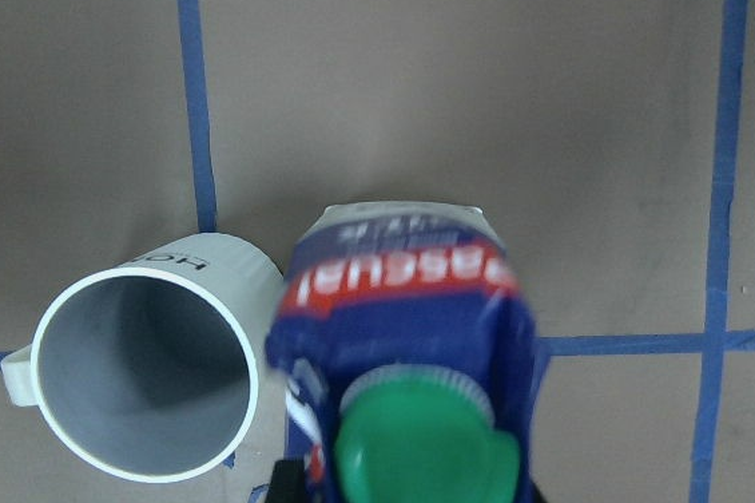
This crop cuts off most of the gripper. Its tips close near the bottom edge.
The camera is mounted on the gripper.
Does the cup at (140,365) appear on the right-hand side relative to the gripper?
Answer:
no
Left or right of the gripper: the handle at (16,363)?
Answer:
Looks like left.
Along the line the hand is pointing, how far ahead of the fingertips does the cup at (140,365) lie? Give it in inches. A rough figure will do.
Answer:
Roughly 5 inches ahead of the tips.
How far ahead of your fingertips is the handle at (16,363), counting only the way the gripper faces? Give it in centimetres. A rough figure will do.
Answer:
Estimated 8 centimetres.
